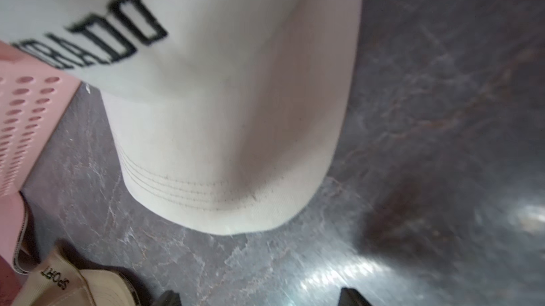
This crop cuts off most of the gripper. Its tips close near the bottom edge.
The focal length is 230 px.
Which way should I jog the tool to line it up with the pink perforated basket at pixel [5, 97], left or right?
left
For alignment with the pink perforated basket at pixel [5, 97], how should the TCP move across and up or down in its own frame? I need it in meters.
left: 0.180, up: 0.063
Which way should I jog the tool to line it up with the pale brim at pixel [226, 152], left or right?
left
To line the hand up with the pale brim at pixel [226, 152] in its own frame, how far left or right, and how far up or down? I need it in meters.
left: 0.017, up: 0.044
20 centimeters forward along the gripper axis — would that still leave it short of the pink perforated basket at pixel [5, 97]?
No.
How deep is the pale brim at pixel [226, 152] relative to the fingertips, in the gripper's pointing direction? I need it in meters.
0.050
